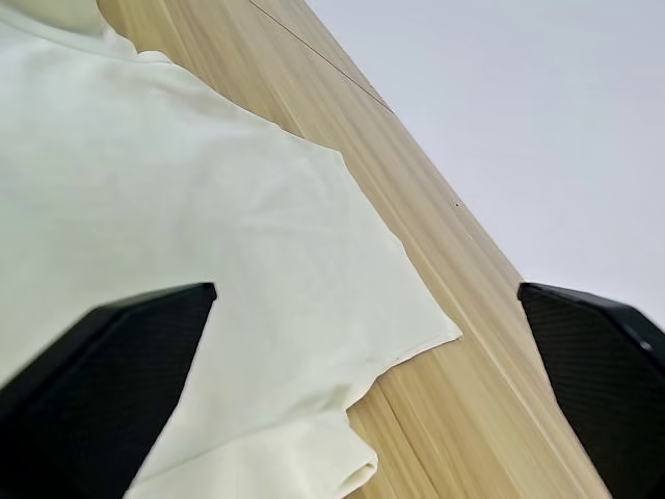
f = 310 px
Q: Quick one: depth of the spot at 376,66?
A) 71 cm
B) 38 cm
A: A
Q: Length of the straight line joining the spot at 376,66 and the spot at 420,206?
A) 23 cm
B) 13 cm
C) 42 cm
D) 74 cm
A: C
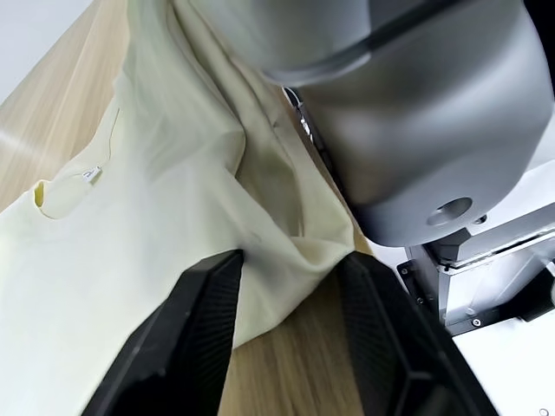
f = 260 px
Q: Quick one: depth of the spot at 377,86?
A) 5 cm
B) 8 cm
A: B
Q: Length of the straight line joining the spot at 376,277 and the spot at 284,172?
A) 8 cm
B) 6 cm
A: B
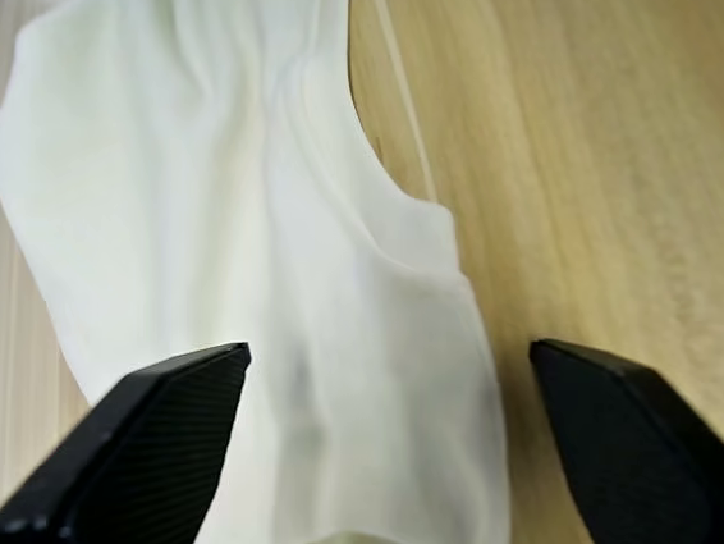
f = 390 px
Q: Quick one: depth of the spot at 509,100?
A) 6 cm
B) 12 cm
A: B
Q: Length of the straight line joining the spot at 699,359 and the spot at 316,397?
A) 10 cm
B) 2 cm
C) 5 cm
A: A
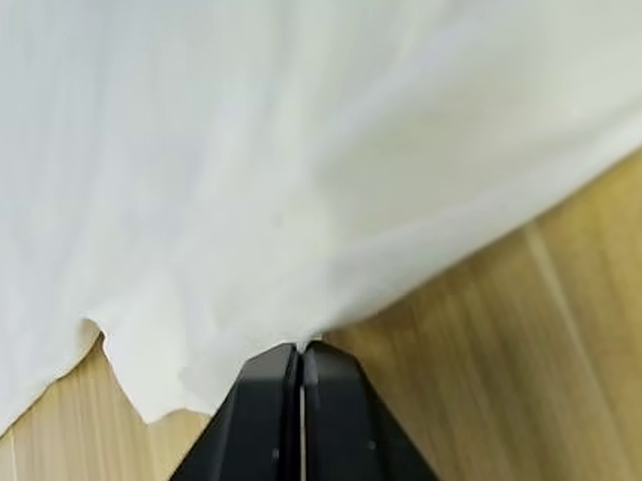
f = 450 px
Q: Quick one: depth of the spot at 161,433?
A) 7 cm
B) 14 cm
A: B
Q: Length of the straight line joining the spot at 29,355 and the spot at 557,421?
A) 41 cm
B) 24 cm
A: B
